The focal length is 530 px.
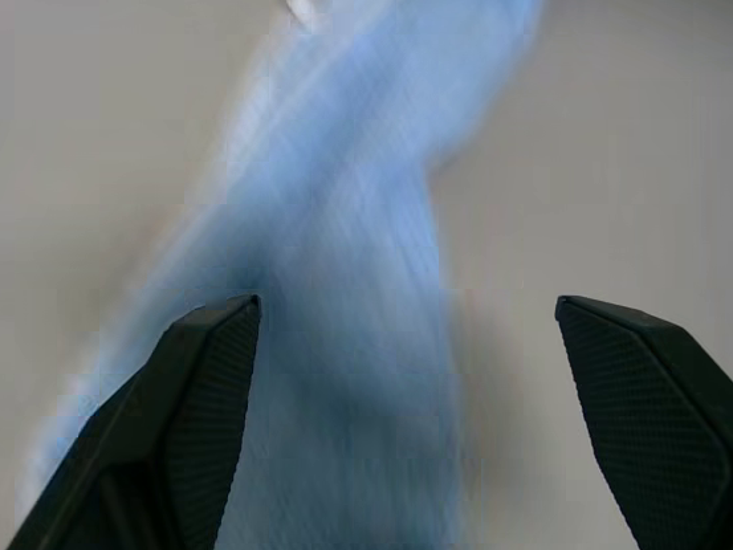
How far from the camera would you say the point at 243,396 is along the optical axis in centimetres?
9.2

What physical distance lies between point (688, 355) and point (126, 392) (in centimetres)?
7.6

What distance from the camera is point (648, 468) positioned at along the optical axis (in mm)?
75

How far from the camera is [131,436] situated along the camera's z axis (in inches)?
2.38

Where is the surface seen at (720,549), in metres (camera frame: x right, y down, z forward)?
(0.042, 0.033, 0.062)

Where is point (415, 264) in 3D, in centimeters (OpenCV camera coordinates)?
(1.5, -0.3, 15.7)

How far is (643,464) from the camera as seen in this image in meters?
0.076

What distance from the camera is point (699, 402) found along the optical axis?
0.066m

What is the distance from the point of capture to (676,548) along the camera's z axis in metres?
0.069

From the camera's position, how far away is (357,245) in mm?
158

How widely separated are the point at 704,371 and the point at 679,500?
0.017m

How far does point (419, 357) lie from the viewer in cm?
14.1

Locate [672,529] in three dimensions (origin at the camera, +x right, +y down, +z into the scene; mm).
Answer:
(40, 34, 70)

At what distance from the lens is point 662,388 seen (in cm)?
7.2

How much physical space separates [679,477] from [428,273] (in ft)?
0.312

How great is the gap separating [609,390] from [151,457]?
2.75 inches
